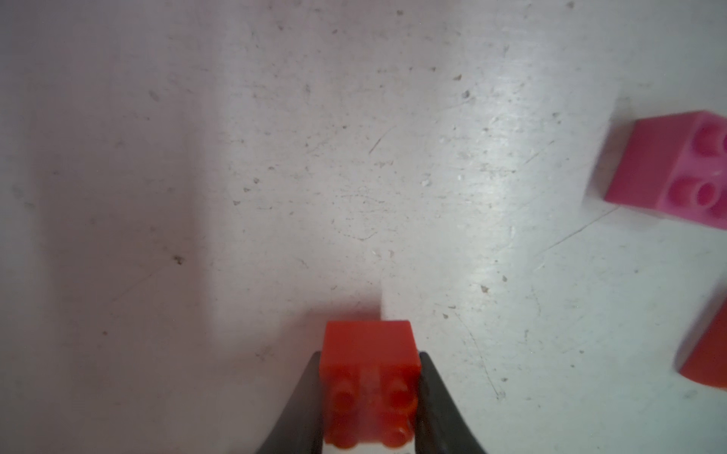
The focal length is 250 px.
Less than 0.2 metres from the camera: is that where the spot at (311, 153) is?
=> yes
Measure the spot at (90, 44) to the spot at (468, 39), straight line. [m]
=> 0.129 metres
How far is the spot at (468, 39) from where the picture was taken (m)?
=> 0.090 metres
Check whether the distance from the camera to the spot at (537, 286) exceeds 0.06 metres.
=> yes
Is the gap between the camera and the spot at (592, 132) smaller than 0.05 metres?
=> no
